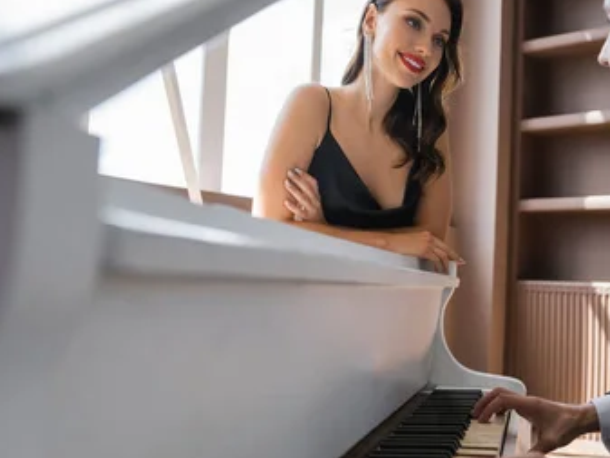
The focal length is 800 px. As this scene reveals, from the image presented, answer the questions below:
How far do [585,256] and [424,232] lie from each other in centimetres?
268

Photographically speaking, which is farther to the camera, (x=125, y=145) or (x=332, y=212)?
(x=125, y=145)

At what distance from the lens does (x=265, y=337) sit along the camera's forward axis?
2.24ft

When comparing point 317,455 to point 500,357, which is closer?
point 317,455

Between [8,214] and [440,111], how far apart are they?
2.08 m

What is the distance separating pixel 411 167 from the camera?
7.33 ft

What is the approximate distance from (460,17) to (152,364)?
198cm

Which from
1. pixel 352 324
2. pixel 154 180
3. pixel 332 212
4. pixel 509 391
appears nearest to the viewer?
pixel 352 324

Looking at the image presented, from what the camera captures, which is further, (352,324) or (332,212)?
(332,212)

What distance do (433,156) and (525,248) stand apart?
91.1 inches

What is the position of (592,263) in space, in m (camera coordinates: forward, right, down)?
(4.24, 1.55, 0.18)

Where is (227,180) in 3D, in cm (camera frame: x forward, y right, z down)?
(355, -34, -21)

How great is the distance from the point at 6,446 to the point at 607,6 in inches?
43.5

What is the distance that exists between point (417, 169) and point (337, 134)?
0.79 ft

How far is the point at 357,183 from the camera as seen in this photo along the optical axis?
2.17 metres

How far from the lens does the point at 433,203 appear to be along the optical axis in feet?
7.28

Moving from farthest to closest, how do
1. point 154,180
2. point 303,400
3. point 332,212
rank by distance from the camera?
point 154,180, point 332,212, point 303,400

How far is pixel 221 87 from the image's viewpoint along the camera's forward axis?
3318 mm

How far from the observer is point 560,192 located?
4411 mm

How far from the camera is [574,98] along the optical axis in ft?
14.4

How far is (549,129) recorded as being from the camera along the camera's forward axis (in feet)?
13.9

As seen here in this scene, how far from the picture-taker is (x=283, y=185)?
2131 millimetres

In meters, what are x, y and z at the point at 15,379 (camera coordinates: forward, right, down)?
(0.33, -0.12, 0.06)
